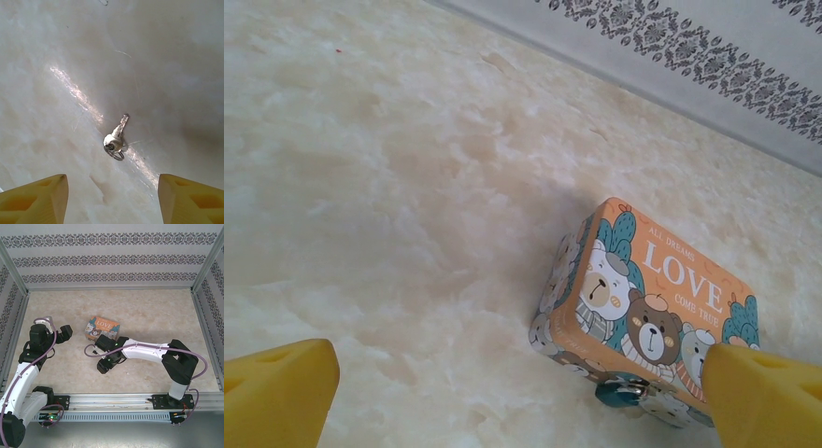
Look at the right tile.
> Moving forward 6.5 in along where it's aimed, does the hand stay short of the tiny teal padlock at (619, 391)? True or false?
False
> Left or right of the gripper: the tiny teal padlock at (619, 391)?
Right
